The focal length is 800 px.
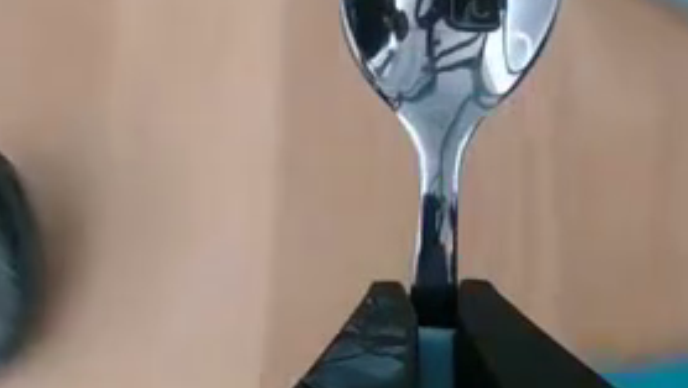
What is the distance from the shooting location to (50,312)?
205 mm

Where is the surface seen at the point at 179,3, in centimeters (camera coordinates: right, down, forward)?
(-4.3, -5.0, 20.9)

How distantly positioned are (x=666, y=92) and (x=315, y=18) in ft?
0.29

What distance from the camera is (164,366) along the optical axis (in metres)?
0.20

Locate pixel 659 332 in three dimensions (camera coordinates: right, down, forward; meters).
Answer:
(0.074, 0.032, 0.187)

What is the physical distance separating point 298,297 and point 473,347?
11.7 cm

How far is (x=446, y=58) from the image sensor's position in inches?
3.89

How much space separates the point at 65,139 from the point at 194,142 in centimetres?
3.5

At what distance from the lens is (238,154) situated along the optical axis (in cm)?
20.3

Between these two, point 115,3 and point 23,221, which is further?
point 115,3

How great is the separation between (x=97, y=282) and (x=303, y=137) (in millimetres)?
64

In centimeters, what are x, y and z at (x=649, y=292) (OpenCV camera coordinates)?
(7.2, 2.3, 18.8)

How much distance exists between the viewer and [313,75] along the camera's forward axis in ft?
0.67

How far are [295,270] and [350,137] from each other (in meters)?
0.04

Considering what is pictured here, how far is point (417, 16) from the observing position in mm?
98

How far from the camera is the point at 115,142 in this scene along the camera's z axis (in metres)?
0.21

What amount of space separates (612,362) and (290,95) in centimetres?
10.1

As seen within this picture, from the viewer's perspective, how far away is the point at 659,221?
190 mm

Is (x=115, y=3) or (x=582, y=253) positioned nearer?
(x=582, y=253)

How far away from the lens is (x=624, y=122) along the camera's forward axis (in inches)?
7.58
